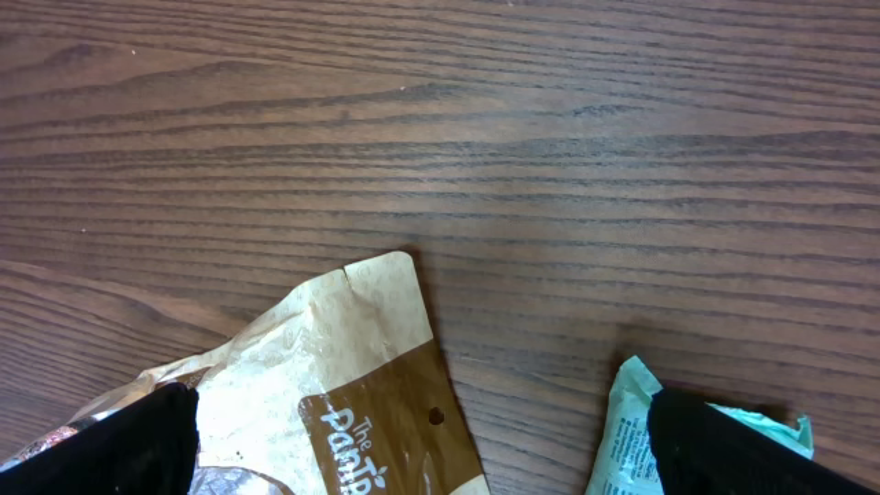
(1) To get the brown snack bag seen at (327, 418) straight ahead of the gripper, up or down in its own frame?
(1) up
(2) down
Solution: 2
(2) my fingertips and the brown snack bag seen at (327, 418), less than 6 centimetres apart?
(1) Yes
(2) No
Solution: 2
